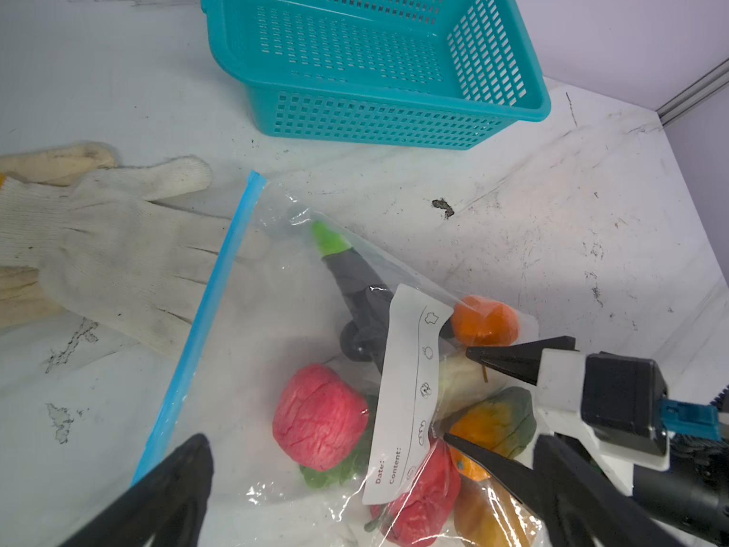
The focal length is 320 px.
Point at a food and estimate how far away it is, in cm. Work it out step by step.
Pixel: (322, 410)
Edge pixels: (284, 391), (353, 448)
Apparent size = √((353 − 284)² + (448 − 391)²) = 89 px
Physical size ≈ 6.3 cm
Distance from the camera = focal length × physical size / apparent size = 320 × 6.3 / 89 = 22.7 cm
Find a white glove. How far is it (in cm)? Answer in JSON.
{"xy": [123, 255], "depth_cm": 25.7}
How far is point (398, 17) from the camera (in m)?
0.459
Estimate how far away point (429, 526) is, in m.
0.232
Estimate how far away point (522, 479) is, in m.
0.198
